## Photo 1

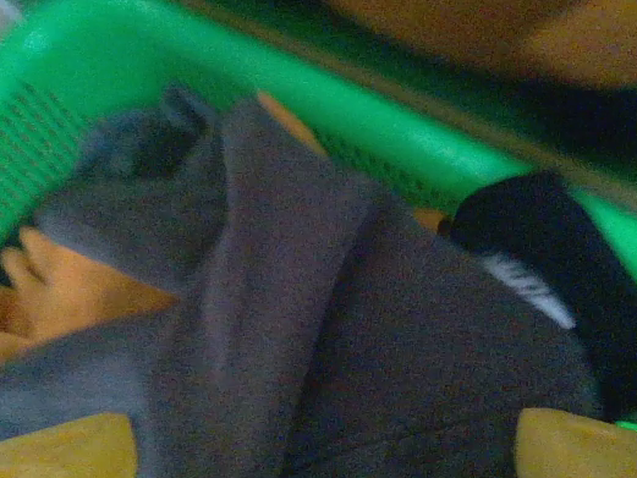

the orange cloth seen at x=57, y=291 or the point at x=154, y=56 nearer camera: The orange cloth seen at x=57, y=291.
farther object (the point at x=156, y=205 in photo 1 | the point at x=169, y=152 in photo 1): The point at x=169, y=152 in photo 1.
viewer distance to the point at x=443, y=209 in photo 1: 18.2 cm.
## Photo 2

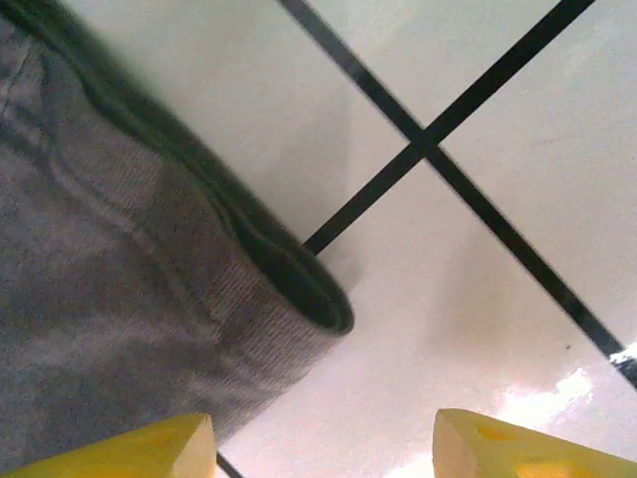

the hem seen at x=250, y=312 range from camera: 11.3 cm.
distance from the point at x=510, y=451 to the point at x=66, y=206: 11.3 cm.
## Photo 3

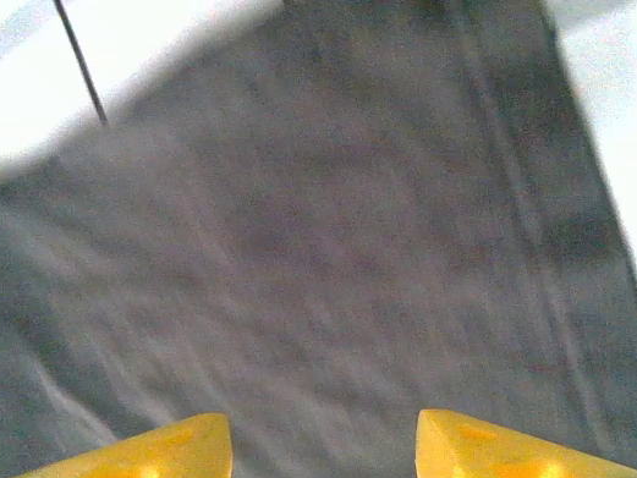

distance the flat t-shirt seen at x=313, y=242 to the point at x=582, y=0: 11.2 cm.
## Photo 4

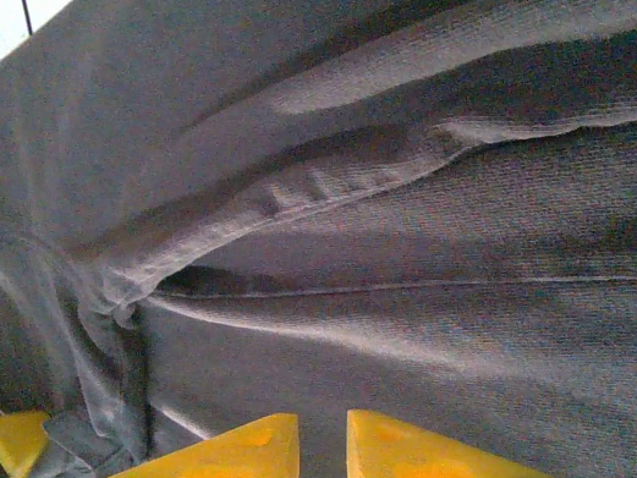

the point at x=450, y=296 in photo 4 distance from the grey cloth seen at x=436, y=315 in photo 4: 0.7 cm.
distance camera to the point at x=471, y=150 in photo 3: 15.7 cm.
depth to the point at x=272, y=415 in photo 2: 12.6 cm.
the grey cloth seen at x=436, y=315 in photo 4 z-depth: 13.4 cm.
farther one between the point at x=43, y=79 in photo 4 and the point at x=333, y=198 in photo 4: The point at x=43, y=79 in photo 4.
